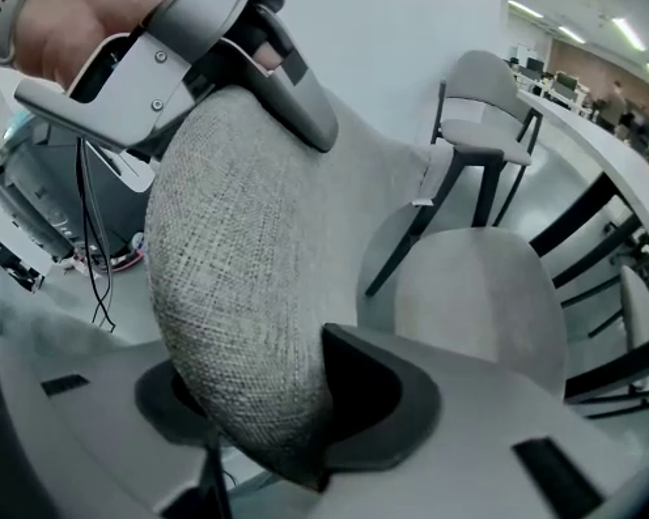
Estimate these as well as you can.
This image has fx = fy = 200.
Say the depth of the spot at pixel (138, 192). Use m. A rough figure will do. Approximately 0.83 meters.
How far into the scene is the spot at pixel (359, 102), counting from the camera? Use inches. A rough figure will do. Approximately 37 inches.
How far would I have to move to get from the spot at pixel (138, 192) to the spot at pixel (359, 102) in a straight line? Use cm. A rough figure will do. Approximately 147 centimeters.
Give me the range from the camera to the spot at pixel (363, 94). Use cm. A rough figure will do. Approximately 90 centimeters.
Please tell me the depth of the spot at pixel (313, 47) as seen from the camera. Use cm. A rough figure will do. Approximately 66 centimeters.
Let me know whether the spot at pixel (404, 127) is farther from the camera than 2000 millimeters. No.
